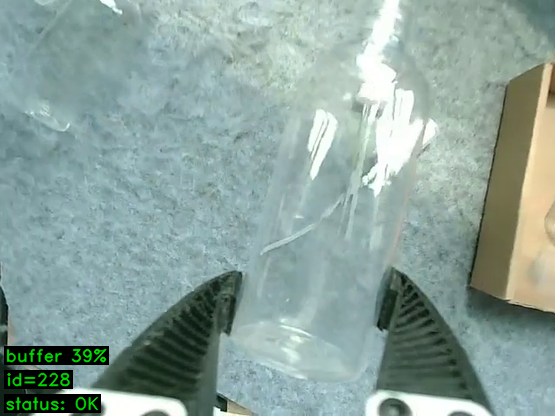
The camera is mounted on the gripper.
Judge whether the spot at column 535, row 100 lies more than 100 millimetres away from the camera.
Yes.

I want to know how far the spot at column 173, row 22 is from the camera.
267 millimetres.

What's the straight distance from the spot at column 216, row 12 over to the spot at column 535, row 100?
215 millimetres.

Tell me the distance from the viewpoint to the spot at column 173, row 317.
100 millimetres.

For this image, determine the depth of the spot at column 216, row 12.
268 millimetres.

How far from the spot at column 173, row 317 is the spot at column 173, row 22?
233 millimetres.

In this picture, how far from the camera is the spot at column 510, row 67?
280 millimetres.

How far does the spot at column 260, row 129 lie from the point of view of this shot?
270 millimetres.

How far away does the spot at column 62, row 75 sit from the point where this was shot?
262 millimetres.

